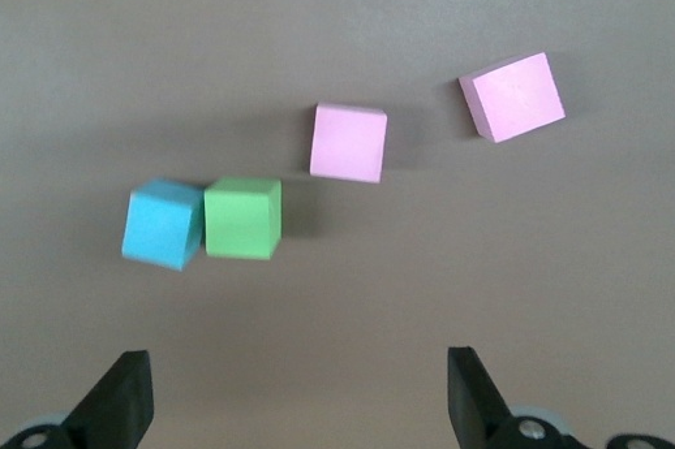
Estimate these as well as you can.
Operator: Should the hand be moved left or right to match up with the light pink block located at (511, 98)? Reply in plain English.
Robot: Measured against the claw, the light pink block located at (511, 98) lies right.
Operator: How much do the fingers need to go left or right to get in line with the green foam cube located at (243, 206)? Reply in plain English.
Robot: In the left-right direction, the green foam cube located at (243, 206) is displaced from the claw by 6.7cm left.
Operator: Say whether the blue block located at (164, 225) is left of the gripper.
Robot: Yes
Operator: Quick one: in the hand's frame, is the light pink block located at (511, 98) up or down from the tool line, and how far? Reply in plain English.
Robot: In the end effector's frame, the vertical correction needed to align with the light pink block located at (511, 98) is 9.2cm up.
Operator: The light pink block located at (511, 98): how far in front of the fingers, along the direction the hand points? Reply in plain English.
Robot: Along where the gripper points, the separation between its tips and the light pink block located at (511, 98) is 27.2cm.
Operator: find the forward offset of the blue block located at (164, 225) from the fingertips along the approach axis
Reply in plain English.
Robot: The blue block located at (164, 225) lies ahead of the gripper tips, along the gripper axis, by 29.7cm.
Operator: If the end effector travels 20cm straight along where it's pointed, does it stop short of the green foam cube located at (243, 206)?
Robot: Yes
